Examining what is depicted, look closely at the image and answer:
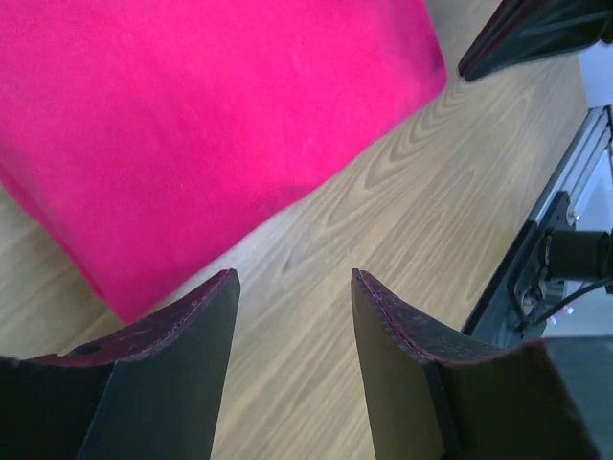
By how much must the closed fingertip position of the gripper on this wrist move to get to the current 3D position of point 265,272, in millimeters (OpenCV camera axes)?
(-20, 6, 72)

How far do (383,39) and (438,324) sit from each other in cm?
21.3

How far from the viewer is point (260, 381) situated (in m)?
0.221

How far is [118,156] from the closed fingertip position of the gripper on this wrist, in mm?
87

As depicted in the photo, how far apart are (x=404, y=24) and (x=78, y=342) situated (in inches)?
10.59

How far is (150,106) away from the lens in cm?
15.9

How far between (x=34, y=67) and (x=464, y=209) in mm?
336

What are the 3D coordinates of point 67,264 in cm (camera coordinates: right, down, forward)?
(-10.4, 1.2, 15.9)

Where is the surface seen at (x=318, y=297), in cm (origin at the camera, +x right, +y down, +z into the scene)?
(0.6, 4.1, 24.7)

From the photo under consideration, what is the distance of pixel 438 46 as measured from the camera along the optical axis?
0.919 ft

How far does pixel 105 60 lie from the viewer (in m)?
0.148

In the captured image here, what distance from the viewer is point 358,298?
122mm

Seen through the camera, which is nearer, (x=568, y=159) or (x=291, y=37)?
(x=291, y=37)

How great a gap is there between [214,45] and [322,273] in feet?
0.480

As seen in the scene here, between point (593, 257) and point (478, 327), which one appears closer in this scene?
point (478, 327)

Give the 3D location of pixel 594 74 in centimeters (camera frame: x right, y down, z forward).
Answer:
(44.5, -25.2, 57.9)

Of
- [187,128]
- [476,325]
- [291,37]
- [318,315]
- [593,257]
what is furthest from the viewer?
[593,257]

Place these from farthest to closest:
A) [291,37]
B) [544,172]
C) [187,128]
[544,172]
[291,37]
[187,128]

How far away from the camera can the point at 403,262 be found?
0.991 ft

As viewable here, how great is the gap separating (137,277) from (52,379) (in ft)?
0.408

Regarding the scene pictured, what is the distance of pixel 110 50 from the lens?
0.149m

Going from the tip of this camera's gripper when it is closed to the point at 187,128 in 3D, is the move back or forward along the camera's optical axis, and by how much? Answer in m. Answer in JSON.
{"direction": "forward", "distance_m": 0.020}

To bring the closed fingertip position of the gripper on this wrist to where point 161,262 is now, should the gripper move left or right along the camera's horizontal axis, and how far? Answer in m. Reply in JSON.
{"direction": "left", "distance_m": 0.060}

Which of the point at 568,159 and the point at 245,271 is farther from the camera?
the point at 568,159

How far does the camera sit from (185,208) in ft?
0.560

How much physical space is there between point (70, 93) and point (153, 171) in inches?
1.60

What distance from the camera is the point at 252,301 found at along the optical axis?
216mm
